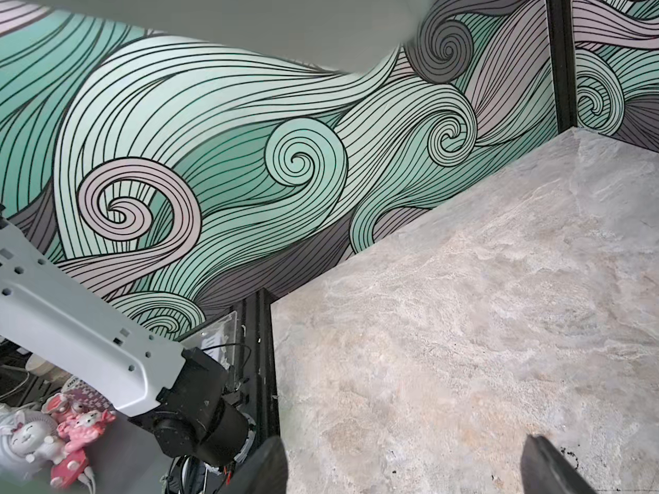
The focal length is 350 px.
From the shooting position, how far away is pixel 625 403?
0.29 metres

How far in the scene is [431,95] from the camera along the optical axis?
2.113ft

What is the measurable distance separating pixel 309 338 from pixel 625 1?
0.71 metres

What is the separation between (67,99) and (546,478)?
699 mm

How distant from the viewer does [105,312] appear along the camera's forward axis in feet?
1.25

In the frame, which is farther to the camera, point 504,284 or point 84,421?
point 84,421

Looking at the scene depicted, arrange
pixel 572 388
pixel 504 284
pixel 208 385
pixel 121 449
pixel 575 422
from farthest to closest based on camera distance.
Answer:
pixel 121 449 → pixel 504 284 → pixel 208 385 → pixel 572 388 → pixel 575 422

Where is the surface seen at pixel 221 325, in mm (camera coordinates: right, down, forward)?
(-199, 144, 741)

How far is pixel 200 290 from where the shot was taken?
757 millimetres

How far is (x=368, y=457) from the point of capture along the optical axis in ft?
1.30

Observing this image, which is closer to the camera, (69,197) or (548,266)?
(548,266)

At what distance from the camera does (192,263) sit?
2.393 feet

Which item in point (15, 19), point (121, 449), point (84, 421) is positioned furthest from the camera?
point (84, 421)

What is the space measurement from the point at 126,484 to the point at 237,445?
21.0 centimetres

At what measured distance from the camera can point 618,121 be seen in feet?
1.87

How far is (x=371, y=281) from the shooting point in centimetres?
62.0

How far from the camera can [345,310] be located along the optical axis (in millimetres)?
598

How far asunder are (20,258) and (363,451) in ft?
1.19

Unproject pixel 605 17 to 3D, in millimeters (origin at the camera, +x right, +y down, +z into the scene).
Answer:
(464, -366, 520)

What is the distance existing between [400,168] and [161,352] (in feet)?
1.64

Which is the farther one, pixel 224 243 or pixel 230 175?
pixel 224 243

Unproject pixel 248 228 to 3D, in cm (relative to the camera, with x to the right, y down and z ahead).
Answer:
(-14.4, -3.2, 71.5)

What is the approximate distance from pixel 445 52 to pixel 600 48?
278mm
